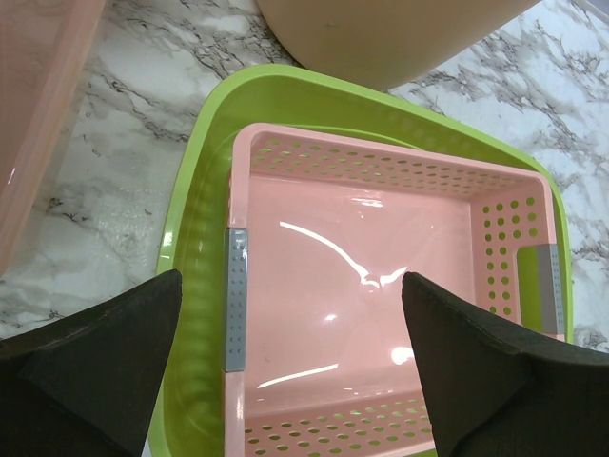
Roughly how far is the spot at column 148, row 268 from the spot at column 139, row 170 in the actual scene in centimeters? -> 7.2
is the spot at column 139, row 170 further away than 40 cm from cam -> no
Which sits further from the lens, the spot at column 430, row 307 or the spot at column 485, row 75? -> spot at column 485, row 75
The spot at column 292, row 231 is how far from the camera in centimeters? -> 31.9
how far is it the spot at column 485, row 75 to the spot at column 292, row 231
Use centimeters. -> 32.8
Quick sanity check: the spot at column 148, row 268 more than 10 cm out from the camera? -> yes
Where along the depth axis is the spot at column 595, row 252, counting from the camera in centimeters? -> 50.7
